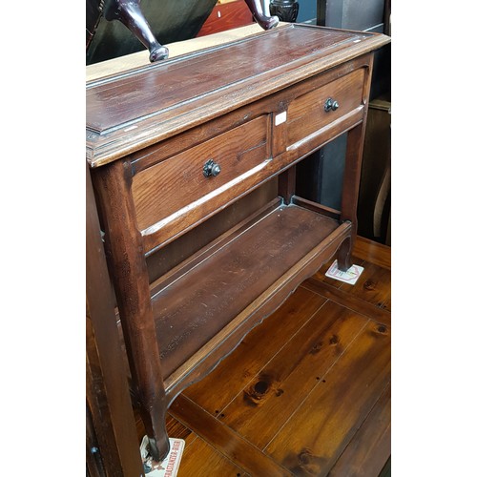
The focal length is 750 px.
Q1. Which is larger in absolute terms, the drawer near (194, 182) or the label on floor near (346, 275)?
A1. The drawer

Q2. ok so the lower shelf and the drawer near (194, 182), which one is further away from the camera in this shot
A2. The lower shelf

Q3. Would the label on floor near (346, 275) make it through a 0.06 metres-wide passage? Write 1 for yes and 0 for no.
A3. 0

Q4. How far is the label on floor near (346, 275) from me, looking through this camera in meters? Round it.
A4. Approximately 2.6 metres

